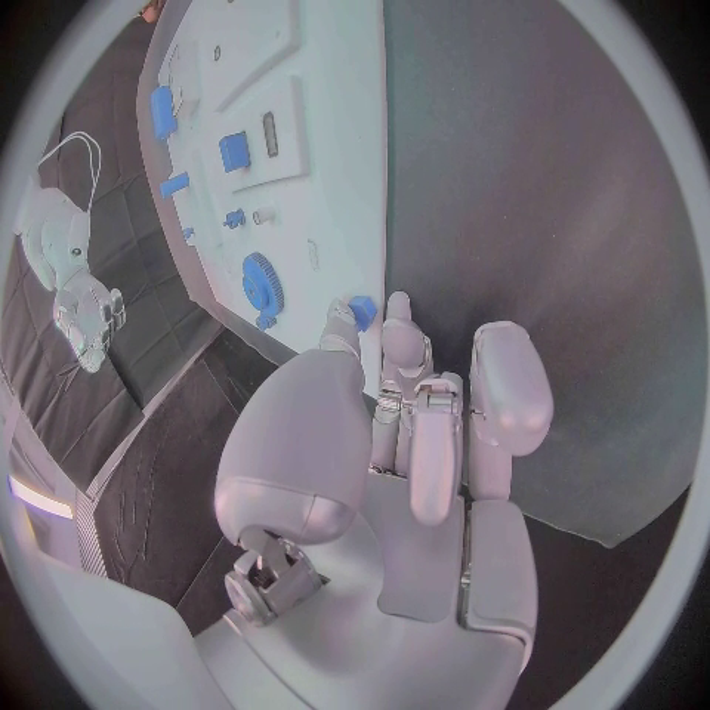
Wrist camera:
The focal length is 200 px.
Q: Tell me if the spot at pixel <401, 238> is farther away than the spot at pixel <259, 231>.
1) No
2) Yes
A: 1) No
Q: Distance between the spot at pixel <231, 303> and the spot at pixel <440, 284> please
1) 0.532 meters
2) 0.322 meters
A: 2) 0.322 meters
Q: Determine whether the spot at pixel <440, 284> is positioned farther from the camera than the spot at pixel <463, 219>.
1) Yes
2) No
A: 1) Yes
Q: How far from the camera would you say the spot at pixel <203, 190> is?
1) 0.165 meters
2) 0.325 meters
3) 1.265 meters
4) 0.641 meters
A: 1) 0.165 meters
